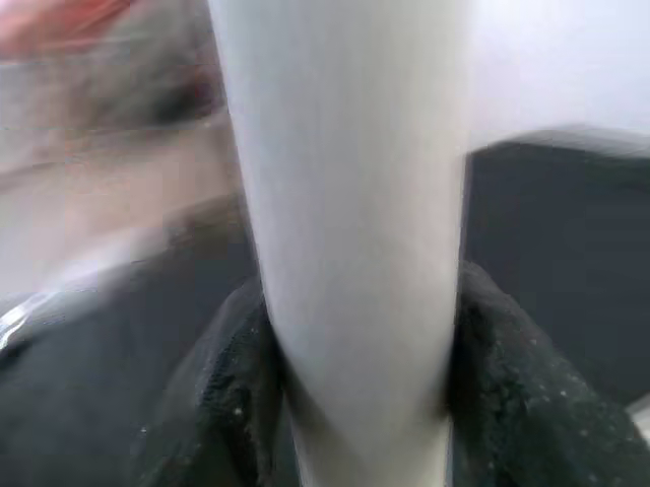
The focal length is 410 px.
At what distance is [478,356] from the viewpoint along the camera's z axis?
6.5cm

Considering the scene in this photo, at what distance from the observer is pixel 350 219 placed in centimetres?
5.7

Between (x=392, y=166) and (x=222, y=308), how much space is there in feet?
0.143

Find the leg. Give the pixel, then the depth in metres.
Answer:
[350,233], 0.057 metres

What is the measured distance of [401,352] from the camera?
64 mm

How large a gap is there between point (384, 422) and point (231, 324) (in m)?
0.031

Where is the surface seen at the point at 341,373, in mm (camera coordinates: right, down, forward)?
(3, 22, 66)

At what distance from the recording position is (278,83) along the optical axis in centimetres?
5.4

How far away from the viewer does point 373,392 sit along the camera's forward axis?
0.066 m

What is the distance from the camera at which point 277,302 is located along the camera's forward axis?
0.219 ft

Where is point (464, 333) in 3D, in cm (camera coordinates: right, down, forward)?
(2.4, 1.7, 6.9)

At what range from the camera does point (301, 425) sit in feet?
0.250

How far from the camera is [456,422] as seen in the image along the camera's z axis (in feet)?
0.247
